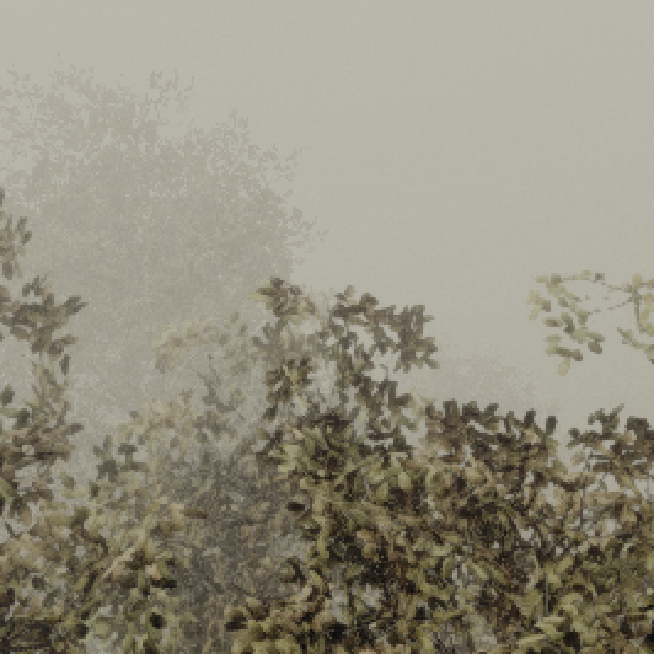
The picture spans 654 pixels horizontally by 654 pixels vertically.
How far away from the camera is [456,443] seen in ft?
16.2

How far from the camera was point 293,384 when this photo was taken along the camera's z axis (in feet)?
15.3

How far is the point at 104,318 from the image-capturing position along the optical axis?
18437mm

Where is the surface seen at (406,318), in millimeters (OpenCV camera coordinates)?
(574, -89, 5859)

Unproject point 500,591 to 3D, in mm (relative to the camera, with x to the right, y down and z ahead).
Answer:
(991, 1501, 4842)

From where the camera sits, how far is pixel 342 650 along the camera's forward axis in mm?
4108

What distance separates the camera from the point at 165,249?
1828cm

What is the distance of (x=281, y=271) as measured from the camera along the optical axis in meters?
21.0

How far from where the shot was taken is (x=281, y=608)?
14.1ft

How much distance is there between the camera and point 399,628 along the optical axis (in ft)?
14.0

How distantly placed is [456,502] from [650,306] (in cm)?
165

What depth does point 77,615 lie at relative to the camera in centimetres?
501

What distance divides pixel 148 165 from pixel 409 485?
15800mm

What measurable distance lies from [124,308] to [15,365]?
3161mm

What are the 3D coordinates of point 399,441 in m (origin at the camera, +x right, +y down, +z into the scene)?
(0.40, 0.63, 4.65)
